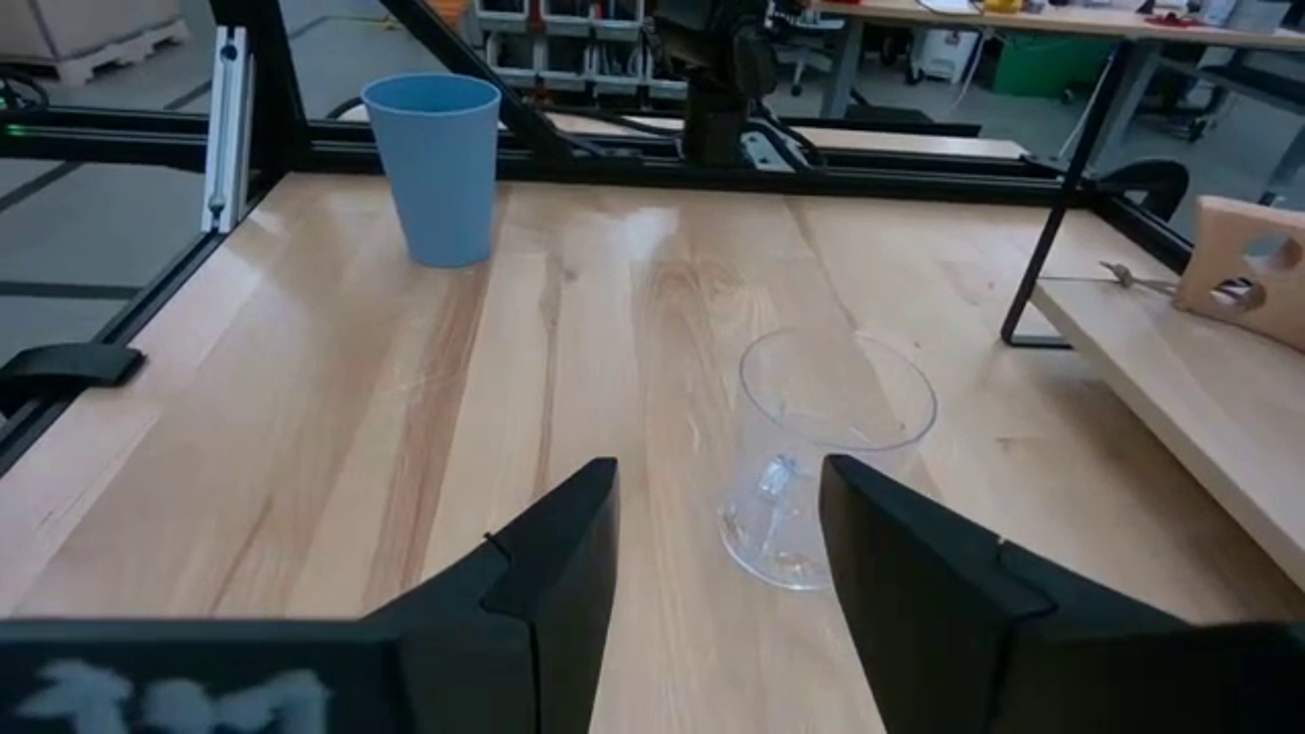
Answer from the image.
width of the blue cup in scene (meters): 0.06
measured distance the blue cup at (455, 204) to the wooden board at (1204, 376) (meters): 0.43
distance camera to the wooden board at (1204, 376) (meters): 0.33
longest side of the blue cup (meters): 0.12
